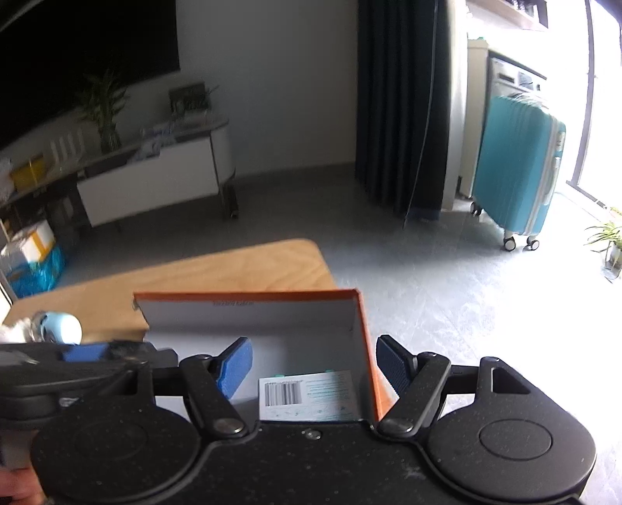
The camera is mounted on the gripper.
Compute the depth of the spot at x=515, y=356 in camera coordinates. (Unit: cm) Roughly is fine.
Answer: 63
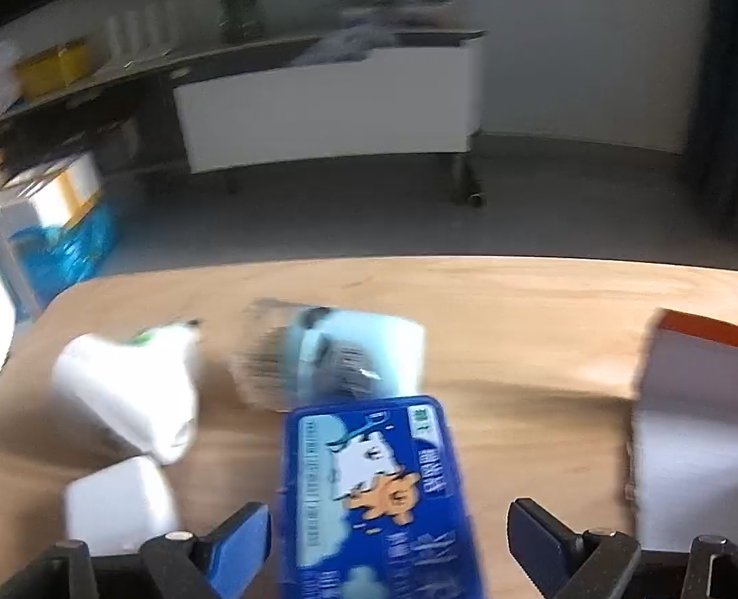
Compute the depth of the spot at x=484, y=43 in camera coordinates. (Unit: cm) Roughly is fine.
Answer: 122
